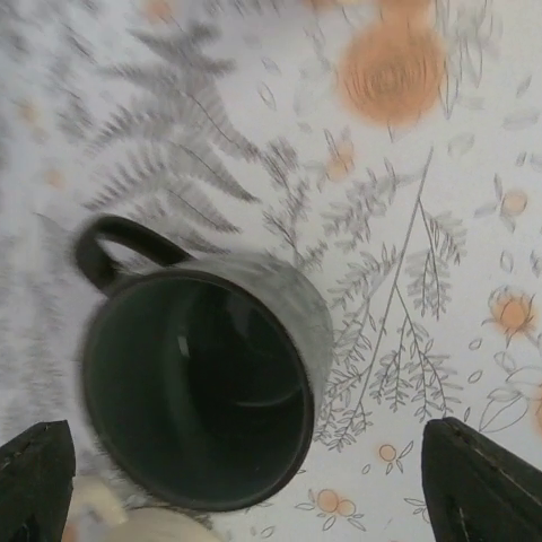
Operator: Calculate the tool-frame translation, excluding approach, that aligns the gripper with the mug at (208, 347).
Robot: Left by 0.7 inches and down by 2.7 inches.
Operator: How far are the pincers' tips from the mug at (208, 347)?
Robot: 6.1 inches.
